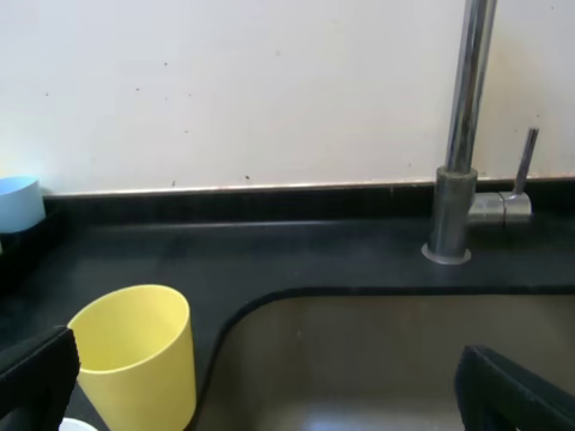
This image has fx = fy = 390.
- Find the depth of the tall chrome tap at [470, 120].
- It's roughly 356 millimeters from the lens.
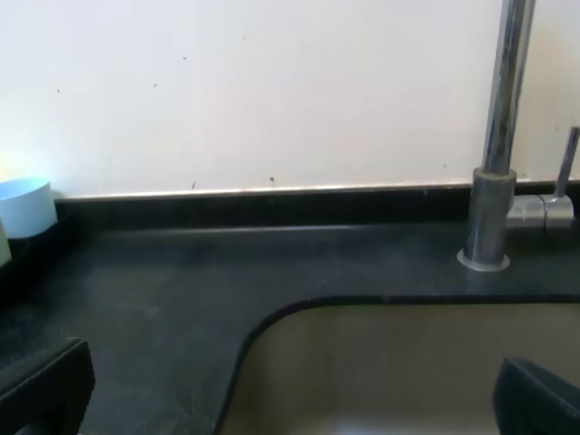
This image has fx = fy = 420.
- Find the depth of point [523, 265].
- It's roughly 398 millimeters from the lens.
